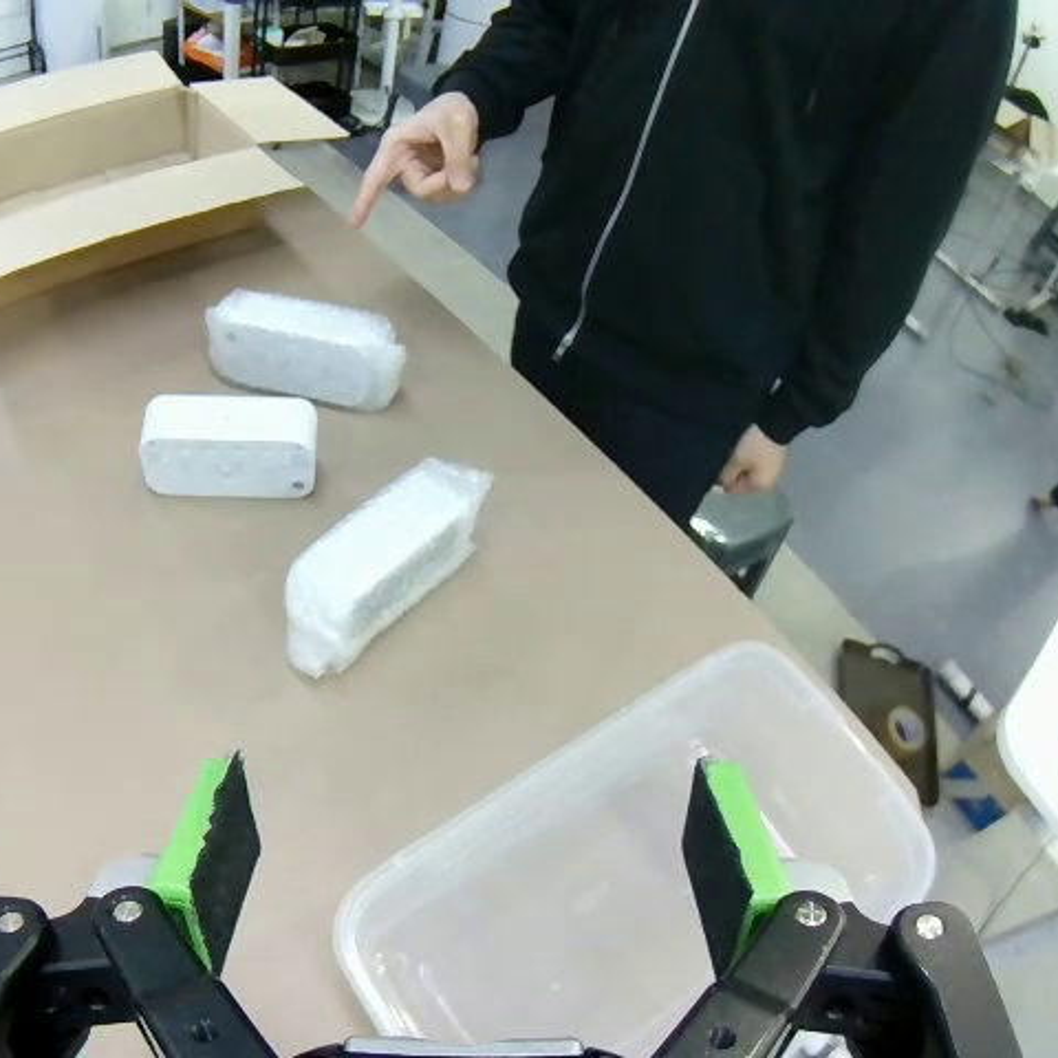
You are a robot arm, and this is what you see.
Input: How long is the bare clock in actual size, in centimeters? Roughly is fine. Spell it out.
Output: Thirteen centimetres.
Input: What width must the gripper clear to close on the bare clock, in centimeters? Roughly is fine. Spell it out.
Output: Eight centimetres.
